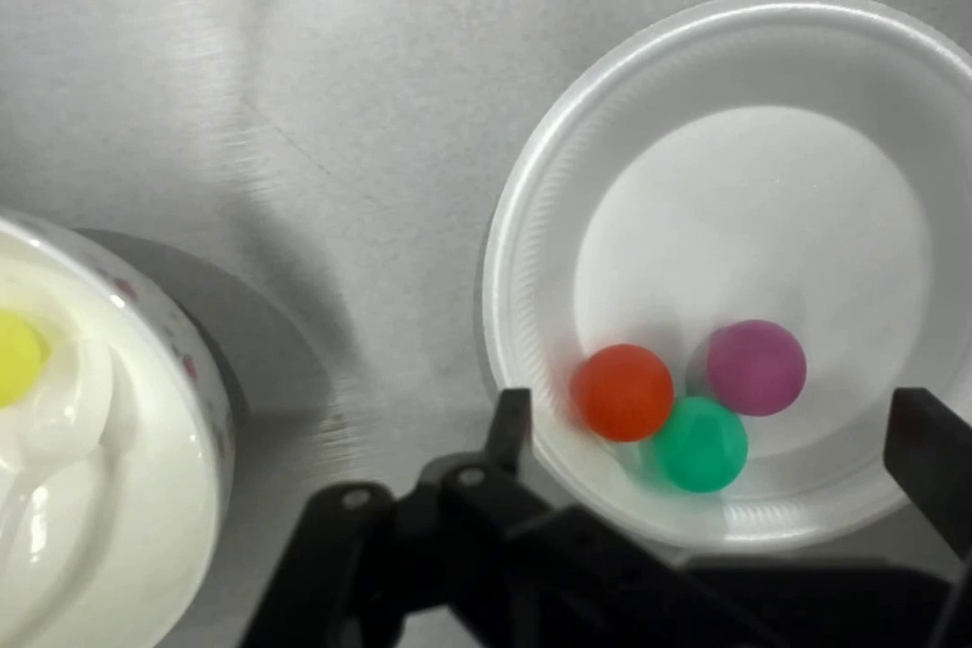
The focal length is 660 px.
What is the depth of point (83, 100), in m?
0.243
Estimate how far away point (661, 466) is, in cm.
26.4
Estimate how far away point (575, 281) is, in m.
0.270
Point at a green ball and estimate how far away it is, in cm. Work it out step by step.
Position in the image: (699, 444)
Endpoints: (676, 488), (726, 408)
Size in pixels = sqrt((726 - 676)^2 + (488 - 408)^2) = 94 px
Real size: about 3.8 cm
Depth = focal length * real size / size in pixels = 660 * 3.8 / 94 = 26.7 cm
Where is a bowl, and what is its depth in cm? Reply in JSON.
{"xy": [153, 486], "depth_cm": 27.1}
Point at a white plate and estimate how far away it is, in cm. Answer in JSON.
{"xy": [810, 225], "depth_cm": 27.3}
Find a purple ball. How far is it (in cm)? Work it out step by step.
Position in the image: (756, 368)
Endpoints: (704, 368), (806, 368)
Size in pixels = 806 - 704 = 102 px
Real size: about 3.9 cm
Depth = focal length * real size / size in pixels = 660 * 3.9 / 102 = 25.2 cm
